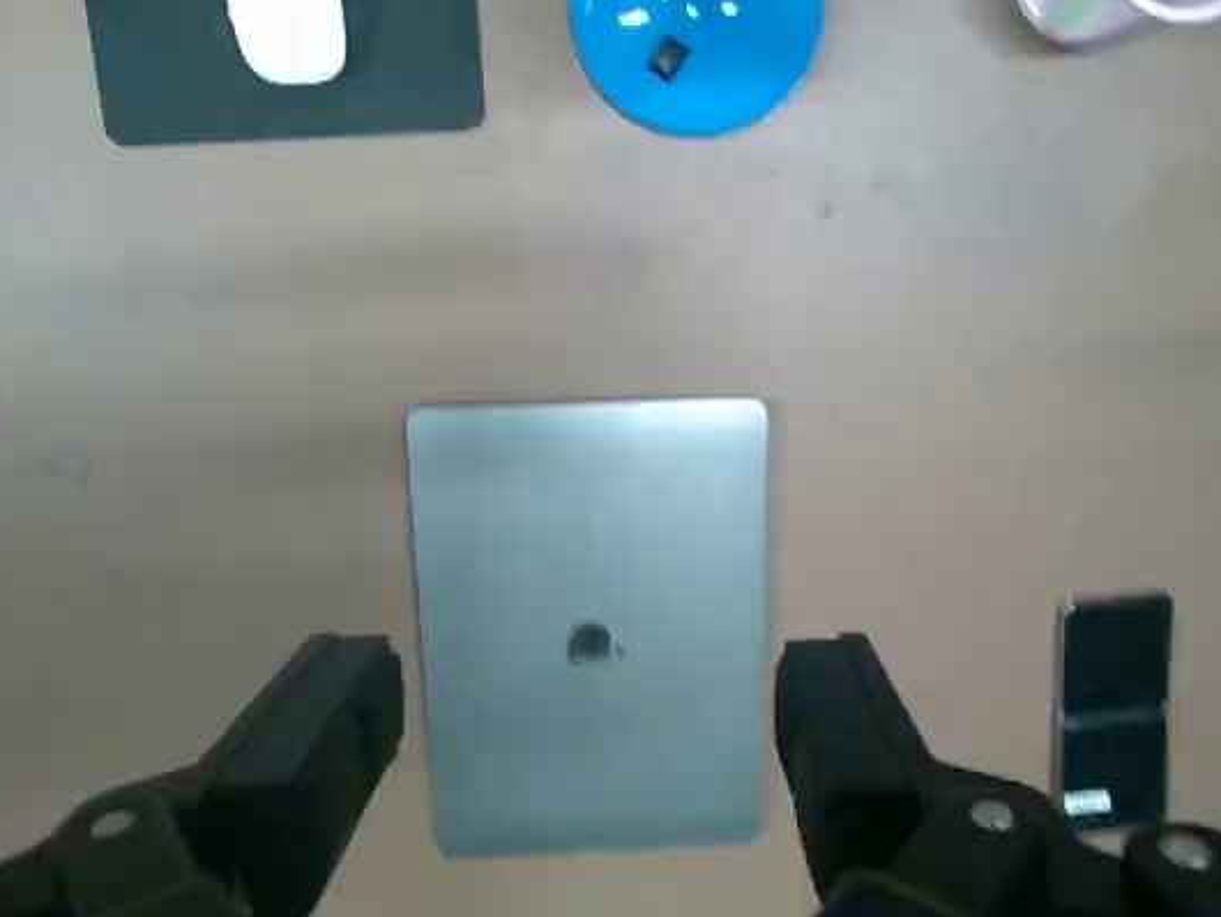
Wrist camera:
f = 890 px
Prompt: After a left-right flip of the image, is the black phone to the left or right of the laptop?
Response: Left

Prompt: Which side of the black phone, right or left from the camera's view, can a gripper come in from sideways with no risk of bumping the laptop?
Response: Right

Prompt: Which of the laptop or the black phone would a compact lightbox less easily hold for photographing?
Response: The laptop

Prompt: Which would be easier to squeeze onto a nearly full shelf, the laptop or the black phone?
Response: The black phone

